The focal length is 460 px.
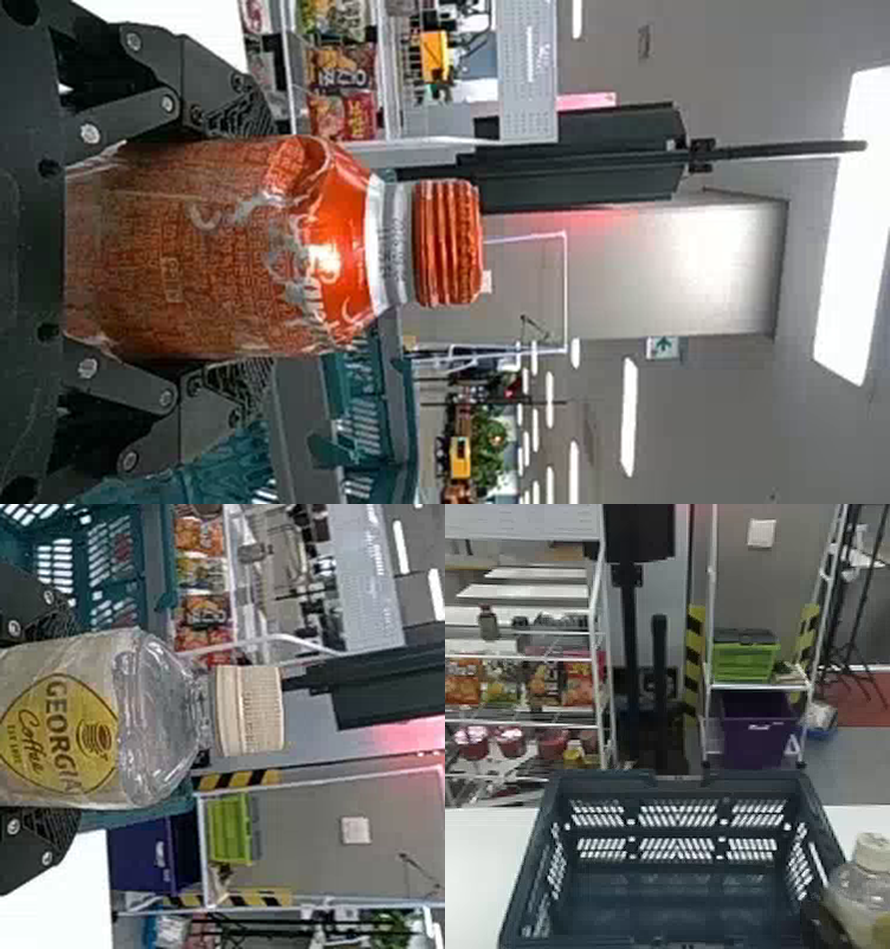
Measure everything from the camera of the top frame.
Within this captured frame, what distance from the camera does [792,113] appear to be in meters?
2.258

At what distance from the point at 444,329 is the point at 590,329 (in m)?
0.796

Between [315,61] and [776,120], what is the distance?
236.2 cm

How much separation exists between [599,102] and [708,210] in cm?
81.4

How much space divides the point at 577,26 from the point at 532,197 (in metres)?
5.208

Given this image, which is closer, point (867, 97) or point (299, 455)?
point (299, 455)

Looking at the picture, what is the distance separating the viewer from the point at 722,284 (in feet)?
7.744

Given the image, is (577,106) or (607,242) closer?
(577,106)

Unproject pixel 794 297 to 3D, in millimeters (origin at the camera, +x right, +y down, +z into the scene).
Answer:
(1746, 235, 2249)

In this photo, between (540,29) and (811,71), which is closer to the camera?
(540,29)

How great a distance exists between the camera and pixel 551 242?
236.1cm

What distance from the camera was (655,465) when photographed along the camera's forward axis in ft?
13.278

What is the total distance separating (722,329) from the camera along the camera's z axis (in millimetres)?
2409

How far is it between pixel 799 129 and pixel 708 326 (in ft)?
3.532

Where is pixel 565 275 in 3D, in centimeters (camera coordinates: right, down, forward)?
(61.6, 13.3, 232.5)

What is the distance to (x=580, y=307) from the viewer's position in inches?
95.98

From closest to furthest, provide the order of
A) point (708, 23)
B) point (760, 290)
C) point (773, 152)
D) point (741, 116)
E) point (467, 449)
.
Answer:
point (773, 152)
point (760, 290)
point (741, 116)
point (708, 23)
point (467, 449)

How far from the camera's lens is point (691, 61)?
10.651ft

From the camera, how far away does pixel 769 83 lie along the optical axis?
2438 mm

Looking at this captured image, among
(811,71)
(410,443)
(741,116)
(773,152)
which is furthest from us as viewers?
(741,116)

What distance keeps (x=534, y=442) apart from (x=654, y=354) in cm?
404.2

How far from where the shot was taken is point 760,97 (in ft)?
8.214

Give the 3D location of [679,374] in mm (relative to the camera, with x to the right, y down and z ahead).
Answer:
(1847, 985, 3569)
